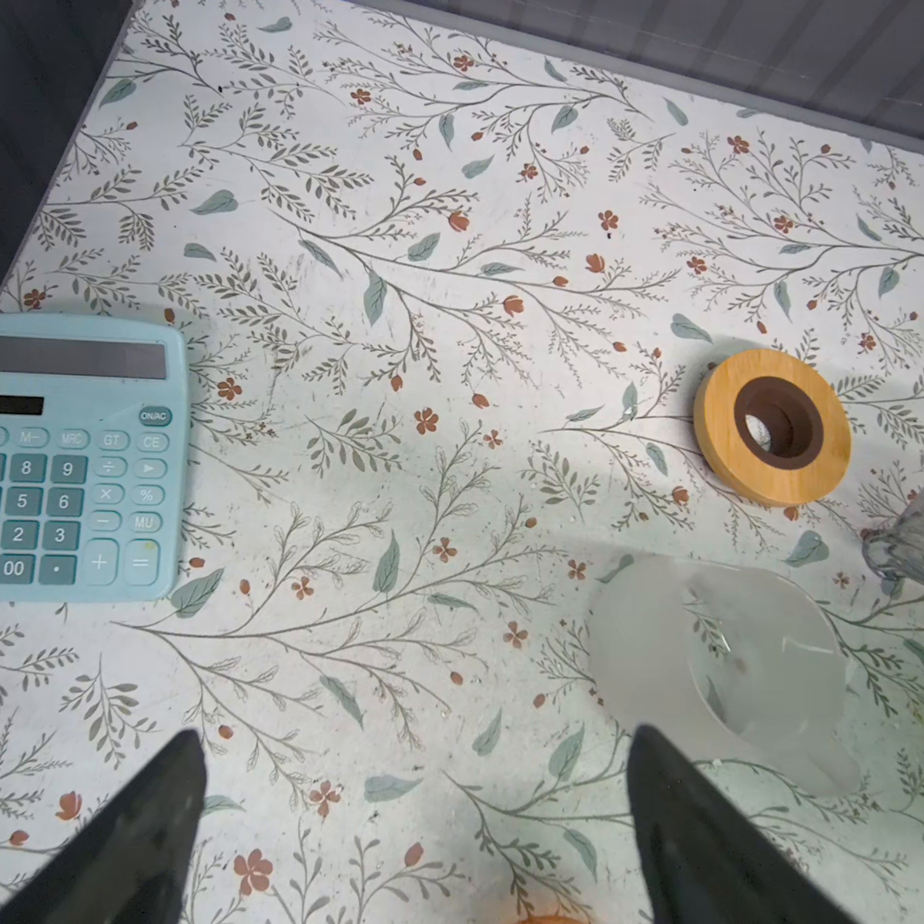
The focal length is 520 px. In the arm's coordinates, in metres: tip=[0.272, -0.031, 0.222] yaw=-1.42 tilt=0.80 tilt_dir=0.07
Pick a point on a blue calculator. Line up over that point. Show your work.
Blue calculator: at (69, 456)
Where the gripper would land: (377, 687)
Error right in the picture ≈ -0.174 m
Error up in the picture ≈ 0.114 m
Picture right, in the arm's axes = (cos(yaw), sin(yaw)) = (cos(-1.42), sin(-1.42)) = (0.150, -0.989)
Picture up, in the arm's axes = (-sin(yaw), cos(yaw)) = (0.989, 0.150)
Move = error right × picture right + error up × picture up = -0.174 × (0.150, -0.989) + 0.114 × (0.989, 0.150) = (0.087, 0.189) m
Target = tip + move = (0.272, -0.031) + (0.087, 0.189) = (0.359, 0.158) m
Length of the move = √(0.087² + 0.189²) = 0.208 m
Lined up before moving (within 0.02 m)? 0.208 ≥ 0.02, so no
